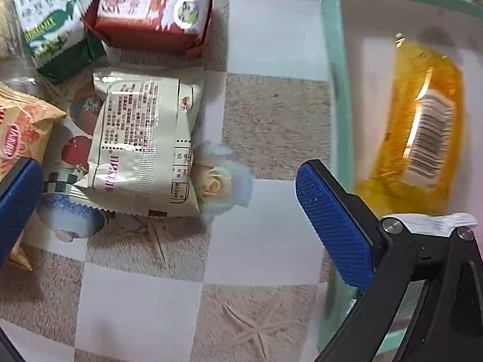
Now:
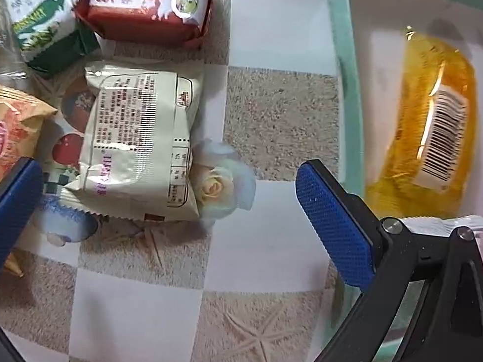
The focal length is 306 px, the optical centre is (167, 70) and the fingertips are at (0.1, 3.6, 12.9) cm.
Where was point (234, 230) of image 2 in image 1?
[233, 226]
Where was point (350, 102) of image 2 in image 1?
[341, 106]
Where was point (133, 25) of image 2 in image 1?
[137, 34]
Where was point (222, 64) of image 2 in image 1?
[221, 71]
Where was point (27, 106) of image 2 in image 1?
[38, 110]
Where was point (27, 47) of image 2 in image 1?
[37, 54]
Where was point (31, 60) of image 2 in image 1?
[42, 67]
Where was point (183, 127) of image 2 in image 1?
[184, 129]
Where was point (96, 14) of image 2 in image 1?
[104, 24]
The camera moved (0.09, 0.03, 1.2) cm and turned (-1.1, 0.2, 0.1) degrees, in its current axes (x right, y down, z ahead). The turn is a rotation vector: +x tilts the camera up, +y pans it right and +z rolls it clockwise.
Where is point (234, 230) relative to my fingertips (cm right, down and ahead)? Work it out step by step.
In image 1: (233, 226)
Lens distortion: significant, but it mostly cancels in the depth
Without the rotation = (233, 226) rotated by (1.1, -0.2, -0.1) degrees = (232, 218)
Shift in y = 218 - 230 = -12 px
Pixels from centre = 218 - 70 = 148 px
Depth = (focal length * move down - pixels from centre * move ahead) / shift = (306 * 0.03 - 148 * 1.2) / (-12) = (9.18 - 177.6) / (-12) = -168.42 / (-12) = 14.0 cm
Right of the camera ~ 3.5 cm
Down from the camera ~ 8.2 cm
From the fingertips = (right, down, depth) - fingertips = (3.5, 8.2, 14.0) - (0.1, 3.6, 12.9) = (3.4, 4.6, 1.1) cm
Between the fingers? no
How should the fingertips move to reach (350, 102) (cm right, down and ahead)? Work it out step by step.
In image 1: (341, 106)
Lens distortion: too large to triangulate
Depth by eye ~ 13.7 cm
Right of the camera ~ 9.5 cm
Down from the camera ~ 1.7 cm
From the fingertips = (right, down, depth) - fingertips = (9.5, 1.7, 13.7) - (0.1, 3.6, 12.9) = (9.4, -1.9, 0.8) cm
Between the fingers? no
